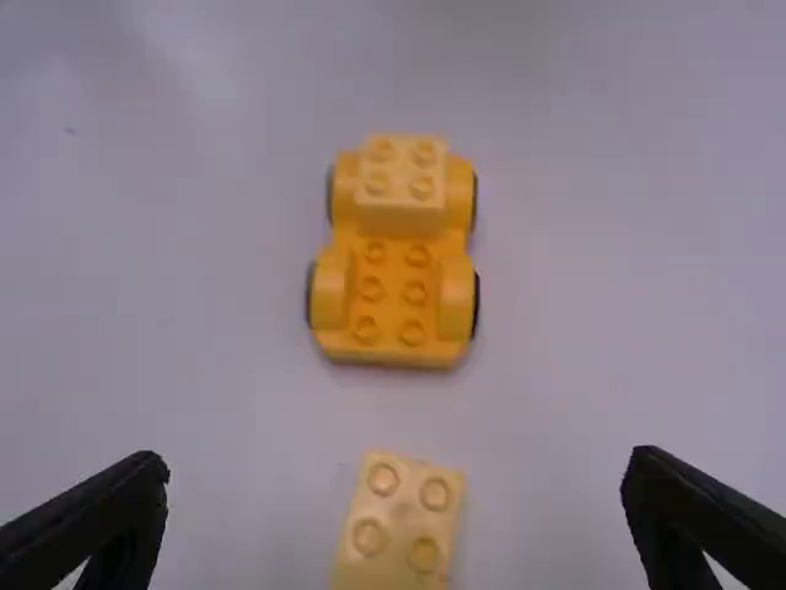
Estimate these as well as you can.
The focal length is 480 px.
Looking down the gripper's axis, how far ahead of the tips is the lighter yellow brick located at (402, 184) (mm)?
108 millimeters
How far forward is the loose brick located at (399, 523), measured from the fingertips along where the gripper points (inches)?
1.1 inches
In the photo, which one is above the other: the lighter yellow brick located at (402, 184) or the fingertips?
the lighter yellow brick located at (402, 184)
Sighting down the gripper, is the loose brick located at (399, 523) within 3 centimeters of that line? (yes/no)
no
